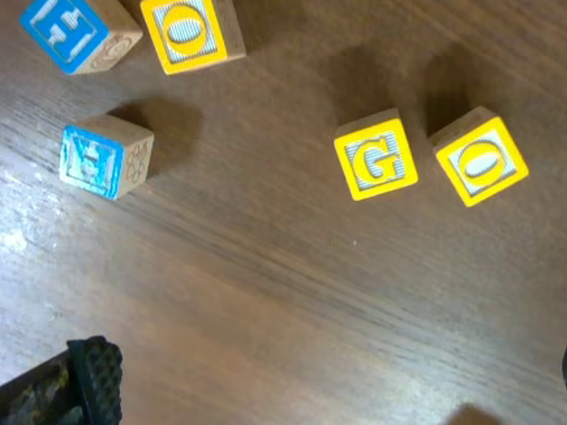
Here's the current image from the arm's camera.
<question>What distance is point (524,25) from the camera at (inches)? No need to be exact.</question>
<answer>It's roughly 7 in from the lens.</answer>
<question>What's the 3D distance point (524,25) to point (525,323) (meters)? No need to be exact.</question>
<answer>My estimate is 0.16 m.</answer>
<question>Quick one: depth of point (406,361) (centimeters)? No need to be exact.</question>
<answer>26 cm.</answer>
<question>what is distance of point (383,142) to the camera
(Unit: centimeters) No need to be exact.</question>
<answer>Somewhere near 18 cm.</answer>
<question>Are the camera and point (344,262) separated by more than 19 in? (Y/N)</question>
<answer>N</answer>
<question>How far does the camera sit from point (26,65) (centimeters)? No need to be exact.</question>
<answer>The depth is 23 cm.</answer>
